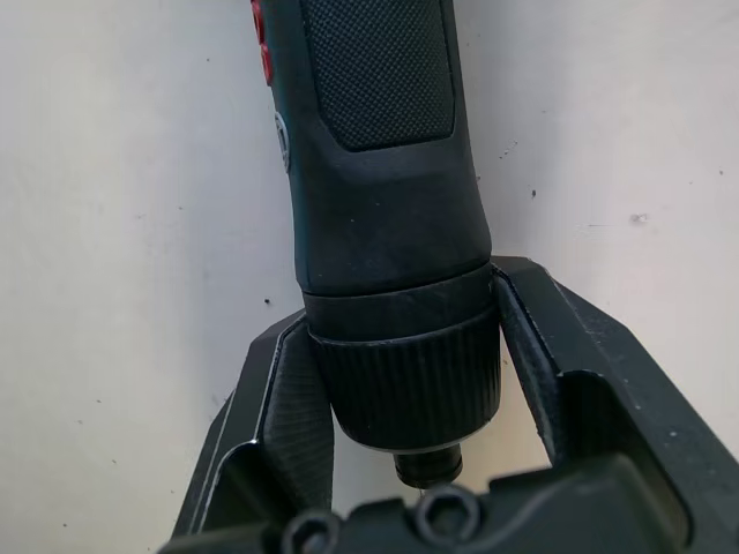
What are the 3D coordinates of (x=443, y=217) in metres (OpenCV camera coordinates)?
(0.012, -0.009, 0.074)

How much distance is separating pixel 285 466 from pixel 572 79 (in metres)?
0.099

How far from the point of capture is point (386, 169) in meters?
0.071

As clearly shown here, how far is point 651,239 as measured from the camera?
109 mm

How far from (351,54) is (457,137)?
0.070 feet

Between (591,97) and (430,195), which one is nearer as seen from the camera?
(430,195)

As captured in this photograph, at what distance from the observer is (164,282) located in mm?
121

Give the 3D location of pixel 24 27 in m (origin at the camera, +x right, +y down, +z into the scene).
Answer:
(-0.086, -0.061, 0.111)

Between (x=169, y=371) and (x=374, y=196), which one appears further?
(x=169, y=371)

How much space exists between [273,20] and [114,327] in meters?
0.097

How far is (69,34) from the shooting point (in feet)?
0.359

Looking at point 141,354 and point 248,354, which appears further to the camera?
point 141,354

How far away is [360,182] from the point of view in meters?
0.072

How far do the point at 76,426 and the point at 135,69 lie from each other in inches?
4.22

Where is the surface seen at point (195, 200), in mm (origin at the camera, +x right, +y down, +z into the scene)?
(-44, -18, 114)

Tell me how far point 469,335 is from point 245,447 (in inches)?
1.57

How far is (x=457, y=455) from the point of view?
90 mm

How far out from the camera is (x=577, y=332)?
65mm

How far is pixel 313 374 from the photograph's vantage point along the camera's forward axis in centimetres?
8.4

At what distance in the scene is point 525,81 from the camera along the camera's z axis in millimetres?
102

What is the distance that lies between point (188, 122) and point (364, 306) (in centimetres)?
6.9
